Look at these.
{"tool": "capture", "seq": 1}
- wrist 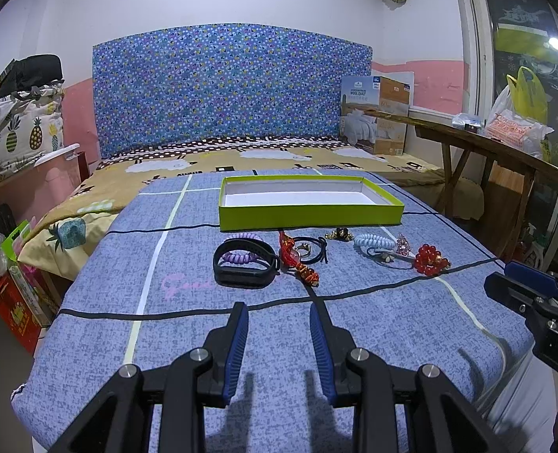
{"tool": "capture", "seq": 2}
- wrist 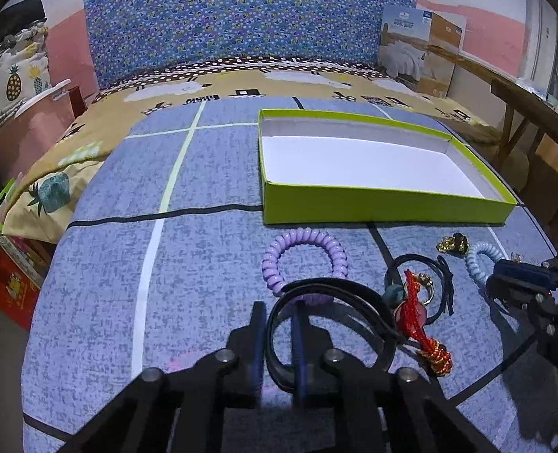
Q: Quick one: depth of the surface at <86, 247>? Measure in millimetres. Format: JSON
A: {"result_mm": 143}
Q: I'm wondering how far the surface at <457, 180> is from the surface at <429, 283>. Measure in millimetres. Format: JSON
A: {"result_mm": 194}
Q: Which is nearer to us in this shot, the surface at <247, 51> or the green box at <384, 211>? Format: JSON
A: {"result": "green box at <384, 211>"}
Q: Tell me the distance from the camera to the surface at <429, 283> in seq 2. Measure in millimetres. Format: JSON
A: {"result_mm": 134}
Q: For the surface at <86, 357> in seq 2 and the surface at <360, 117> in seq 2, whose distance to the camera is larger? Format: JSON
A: {"result": "surface at <360, 117> in seq 2"}
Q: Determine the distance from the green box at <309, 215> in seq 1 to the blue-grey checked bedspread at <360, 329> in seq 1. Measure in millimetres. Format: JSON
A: {"result_mm": 181}
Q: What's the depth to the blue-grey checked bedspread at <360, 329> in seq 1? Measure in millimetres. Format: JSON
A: {"result_mm": 174}
